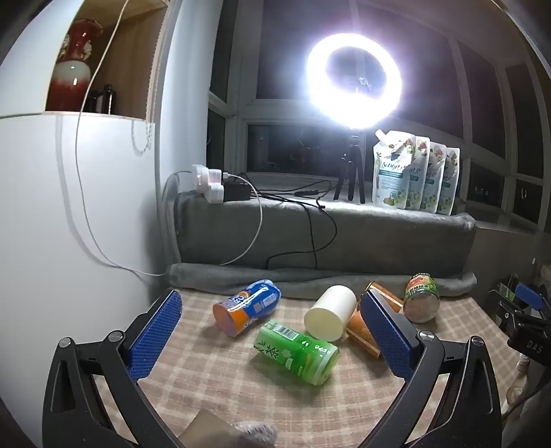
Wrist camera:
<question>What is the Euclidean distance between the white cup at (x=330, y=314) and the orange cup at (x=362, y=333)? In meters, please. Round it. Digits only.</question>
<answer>0.07</answer>
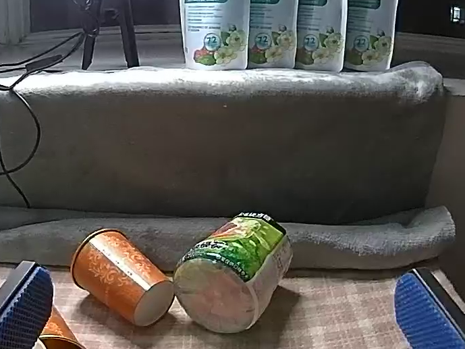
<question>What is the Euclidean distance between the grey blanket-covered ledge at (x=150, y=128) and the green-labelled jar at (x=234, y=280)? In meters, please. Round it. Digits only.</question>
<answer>0.19</answer>
